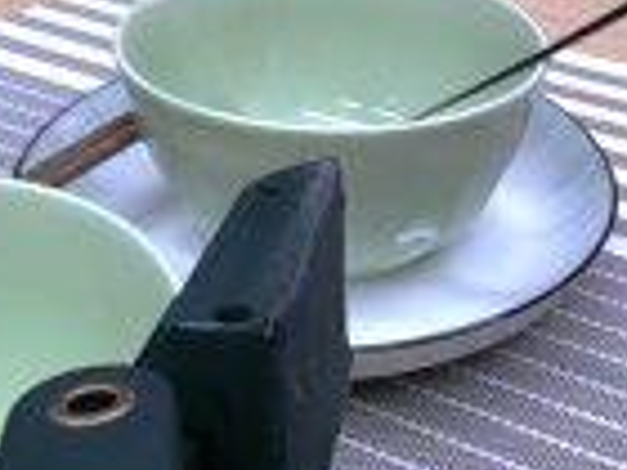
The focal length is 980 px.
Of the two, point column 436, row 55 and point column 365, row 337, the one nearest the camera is point column 365, row 337.
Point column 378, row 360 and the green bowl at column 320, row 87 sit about 5.2 inches from each other.
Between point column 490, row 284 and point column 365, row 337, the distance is 1.8 inches.
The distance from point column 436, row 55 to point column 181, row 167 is 4.0 inches.
